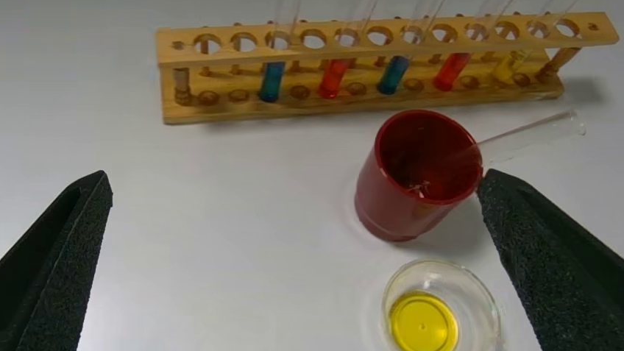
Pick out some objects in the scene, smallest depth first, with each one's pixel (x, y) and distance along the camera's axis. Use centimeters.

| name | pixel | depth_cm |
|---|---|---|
| red cup | [421, 165] | 40.9 |
| wooden test tube rack | [208, 74] | 46.8 |

